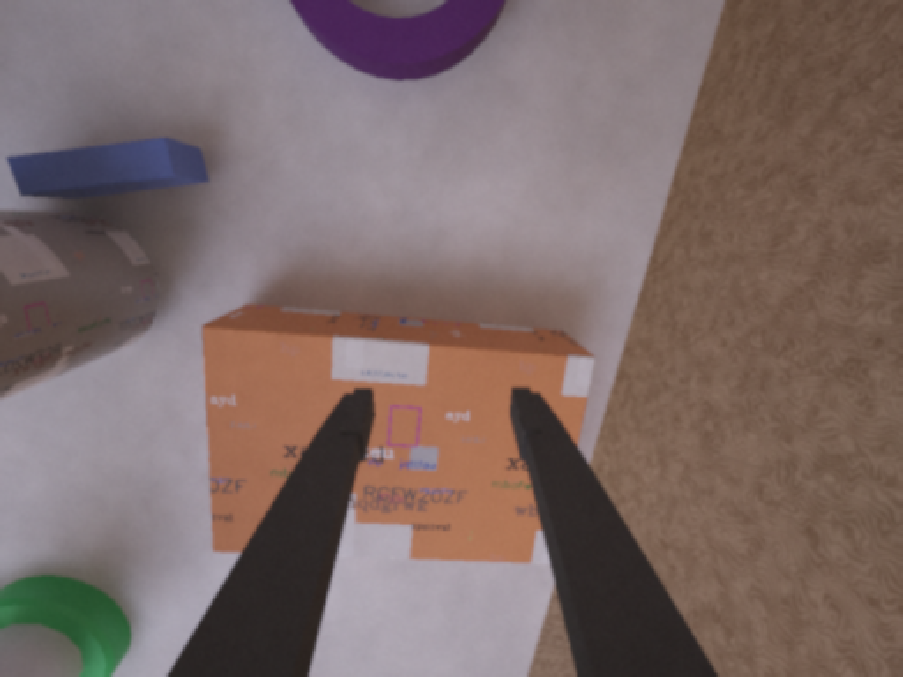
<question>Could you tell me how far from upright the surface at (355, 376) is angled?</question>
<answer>90°.</answer>
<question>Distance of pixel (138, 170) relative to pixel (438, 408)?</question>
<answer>0.169 meters.</answer>
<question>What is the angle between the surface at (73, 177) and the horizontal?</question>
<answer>1°.</answer>
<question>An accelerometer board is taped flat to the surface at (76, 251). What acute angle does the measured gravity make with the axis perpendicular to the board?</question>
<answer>90°.</answer>
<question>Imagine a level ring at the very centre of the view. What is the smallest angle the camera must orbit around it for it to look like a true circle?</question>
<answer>16°.</answer>
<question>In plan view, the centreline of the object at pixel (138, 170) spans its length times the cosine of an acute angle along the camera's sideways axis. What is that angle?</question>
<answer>7°.</answer>
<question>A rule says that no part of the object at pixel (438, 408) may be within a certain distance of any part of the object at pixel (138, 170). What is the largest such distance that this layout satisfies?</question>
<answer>0.064 meters.</answer>
